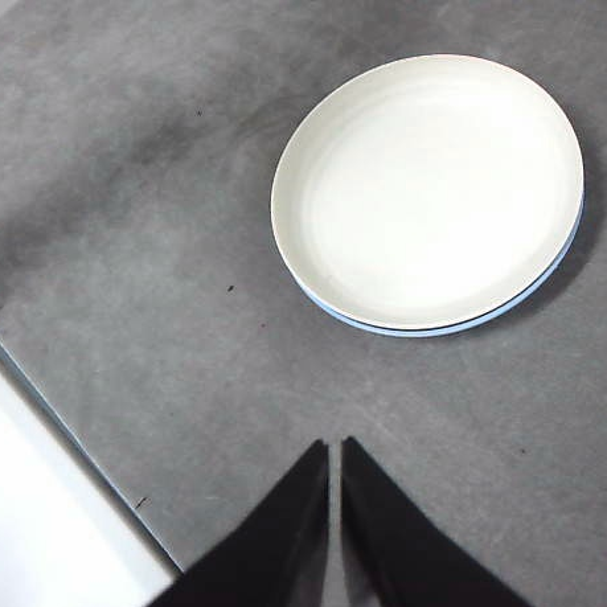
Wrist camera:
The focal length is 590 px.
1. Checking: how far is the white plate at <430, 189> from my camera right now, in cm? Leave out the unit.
41.7
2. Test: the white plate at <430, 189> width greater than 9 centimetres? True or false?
true
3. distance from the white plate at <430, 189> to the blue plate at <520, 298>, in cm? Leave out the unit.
10.8
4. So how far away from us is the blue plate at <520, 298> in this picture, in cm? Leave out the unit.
35.6
